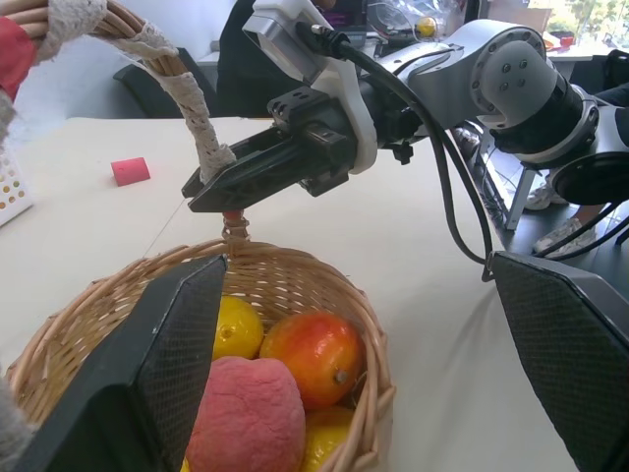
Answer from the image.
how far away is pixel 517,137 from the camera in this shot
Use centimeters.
About 28.6 centimeters.
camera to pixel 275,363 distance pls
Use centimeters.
About 21.1 centimeters.
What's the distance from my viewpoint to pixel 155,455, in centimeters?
About 6.3 centimeters.
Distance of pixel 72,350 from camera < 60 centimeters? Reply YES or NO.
YES.
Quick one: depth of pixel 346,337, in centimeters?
About 23.6 centimeters.
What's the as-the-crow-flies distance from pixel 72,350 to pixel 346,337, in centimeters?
About 17.7 centimeters.
